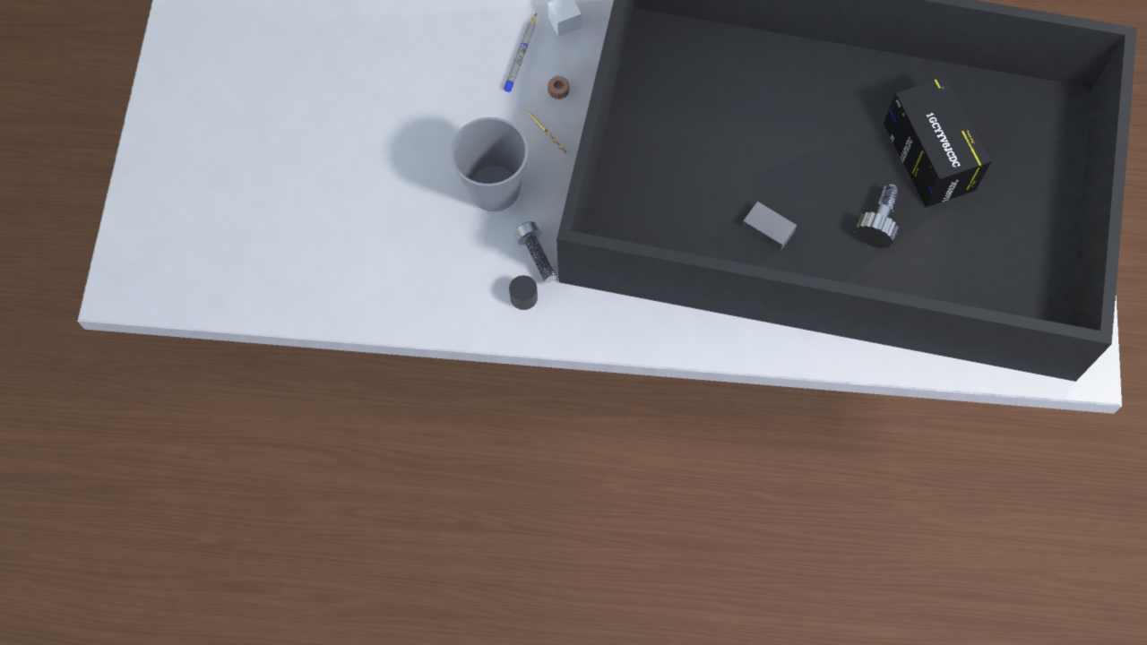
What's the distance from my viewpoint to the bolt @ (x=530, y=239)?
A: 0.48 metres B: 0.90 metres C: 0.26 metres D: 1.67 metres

D

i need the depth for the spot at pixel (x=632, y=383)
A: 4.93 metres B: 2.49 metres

B

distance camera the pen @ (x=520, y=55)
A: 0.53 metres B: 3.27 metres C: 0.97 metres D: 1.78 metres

D

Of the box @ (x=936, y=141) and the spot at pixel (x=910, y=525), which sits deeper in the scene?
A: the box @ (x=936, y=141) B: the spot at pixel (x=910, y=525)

B

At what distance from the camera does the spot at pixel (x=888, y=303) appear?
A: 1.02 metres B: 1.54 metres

B

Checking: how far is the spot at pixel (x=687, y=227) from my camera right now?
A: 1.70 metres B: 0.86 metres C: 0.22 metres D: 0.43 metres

A

